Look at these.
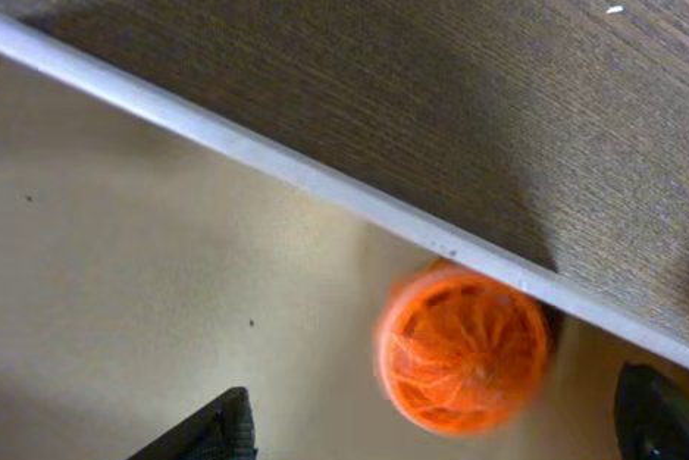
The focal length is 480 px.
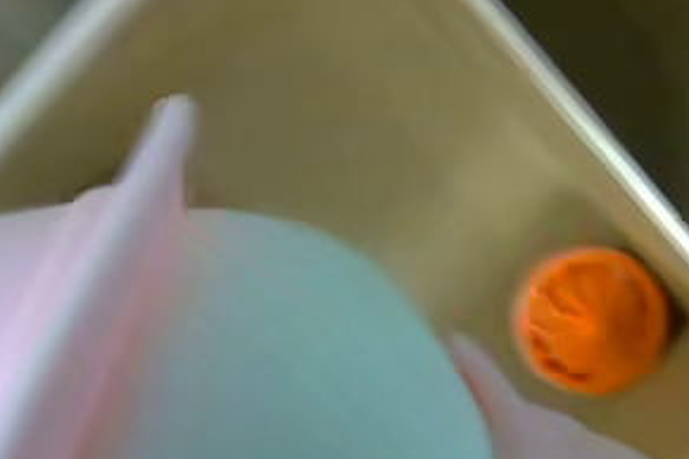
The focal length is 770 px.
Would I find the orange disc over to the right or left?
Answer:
right
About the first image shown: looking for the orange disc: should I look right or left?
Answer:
right
